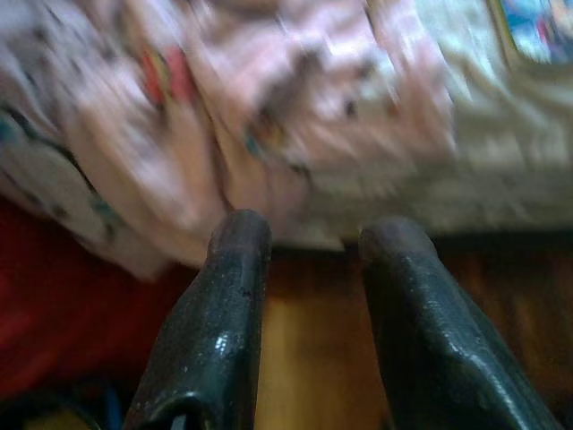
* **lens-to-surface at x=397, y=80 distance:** 0.304 metres
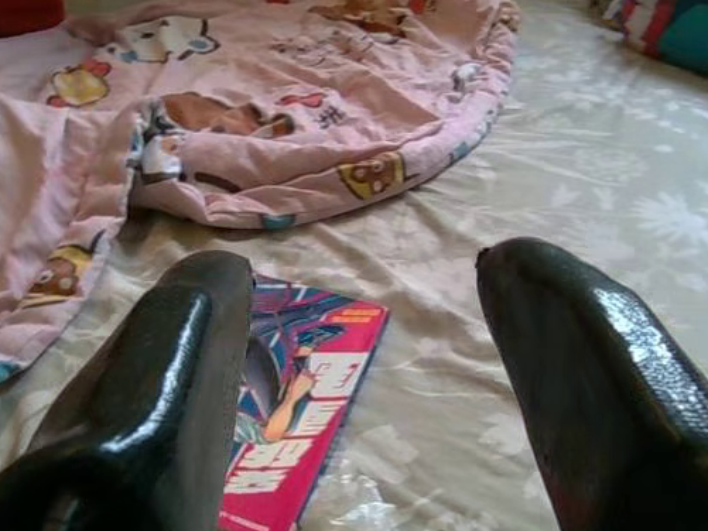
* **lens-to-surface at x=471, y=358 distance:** 0.401 metres
